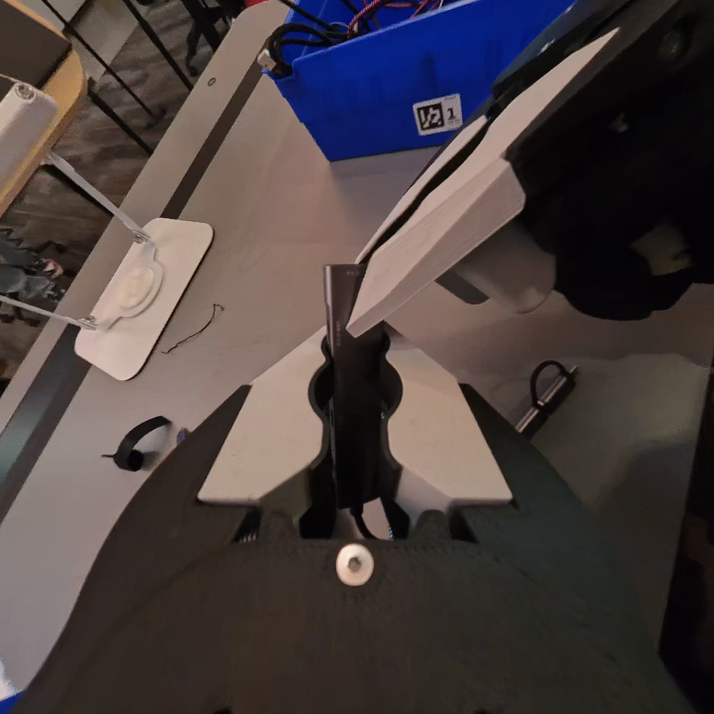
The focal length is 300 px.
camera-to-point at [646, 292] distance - 120mm.
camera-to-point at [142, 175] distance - 531mm.
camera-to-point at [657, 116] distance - 79mm.
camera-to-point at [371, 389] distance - 117mm.
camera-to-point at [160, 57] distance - 2875mm.
